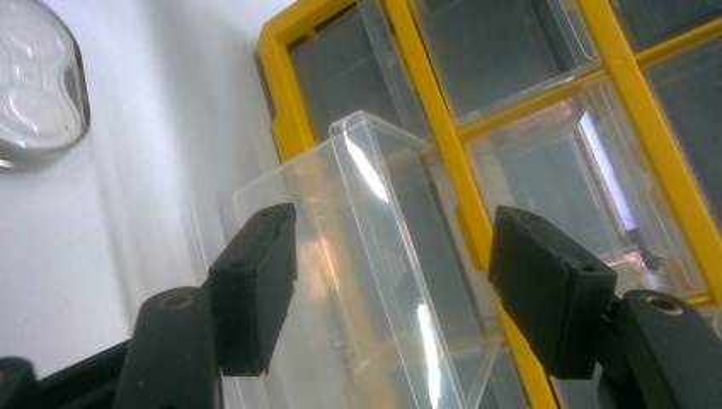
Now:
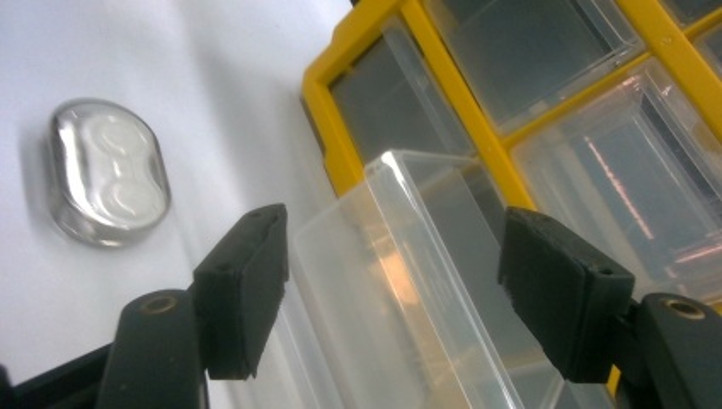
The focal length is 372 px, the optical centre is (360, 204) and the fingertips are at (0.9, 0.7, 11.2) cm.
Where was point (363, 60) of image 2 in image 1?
[328, 27]
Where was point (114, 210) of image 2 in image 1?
[8, 121]
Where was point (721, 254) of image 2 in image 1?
[625, 266]
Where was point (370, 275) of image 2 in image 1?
[309, 250]
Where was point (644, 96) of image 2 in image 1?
[594, 110]
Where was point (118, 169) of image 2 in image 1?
[19, 71]
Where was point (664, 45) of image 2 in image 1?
[618, 65]
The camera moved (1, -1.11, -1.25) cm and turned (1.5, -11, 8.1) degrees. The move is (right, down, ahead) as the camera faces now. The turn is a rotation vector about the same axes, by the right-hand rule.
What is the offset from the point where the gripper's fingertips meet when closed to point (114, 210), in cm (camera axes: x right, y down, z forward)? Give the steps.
Match in image 1: (8, 121)
Lens distortion: small
With the camera's turn undone = (8, 121) rotated by (-1.5, 11, -8.1) degrees = (119, 181)
Shift in y = 181 - 210 = -29 px
Pixels from centre = 181 - 204 = -23 px
Depth = (focal length * move down - pixels from centre * move ahead) / shift = (372 * (-1.11) - (-23) * (-1.25)) / (-29) = (-412.92 - 28.75) / (-29) = -441.67 / (-29) = 15.2 cm
Right of the camera = (x - centre x) * depth / focal length = (114 - 360) * 15.2 / 372 = -10.1 cm
Down from the camera = (y - centre y) * depth / focal length = (210 - 204) * 15.2 / 372 = 0.2 cm
From the fingertips = (right, down, depth) - fingertips = (-10.1, 0.2, 15.2) - (0.9, 0.7, 11.2) = (-11.0, -0.5, 4.0) cm
Between the fingers? no
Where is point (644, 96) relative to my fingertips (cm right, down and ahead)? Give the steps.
Match in image 1: (594, 110)
Lens distortion: small
With the camera's turn undone = (594, 110) rotated by (-1.5, 11, -8.1) degrees = (688, 64)
Shift in x = 688 - 644 = 44 px
Pixels from centre = 688 - 360 = 328 px
Depth = (focal length * move right - pixels from centre * move ahead) / shift = (372 * 1 - 328 * (-1.25)) / 44 = (372 - (-410)) / 44 = 782 / 44 = 17.8 cm
Right of the camera: about 13.8 cm
Down from the camera: about -5.3 cm
From the fingertips = (right, down, depth) - fingertips = (13.8, -5.3, 17.8) - (0.9, 0.7, 11.2) = (12.9, -6.0, 6.6) cm
Between the fingers? no
